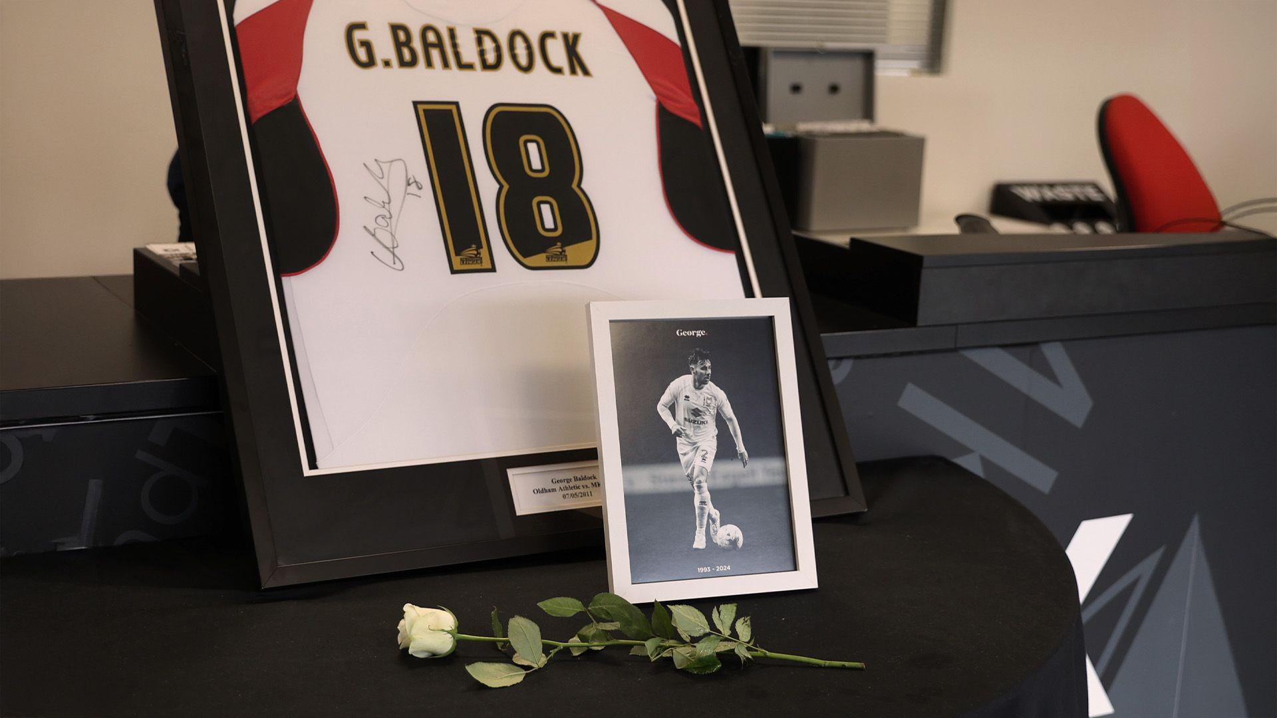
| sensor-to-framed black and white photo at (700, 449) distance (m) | 1.79 |
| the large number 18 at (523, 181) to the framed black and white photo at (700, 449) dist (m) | 0.45 |
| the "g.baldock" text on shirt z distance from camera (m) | 2.00 |
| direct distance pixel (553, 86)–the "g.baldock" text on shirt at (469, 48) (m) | 0.12 |
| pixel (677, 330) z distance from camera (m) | 1.82 |
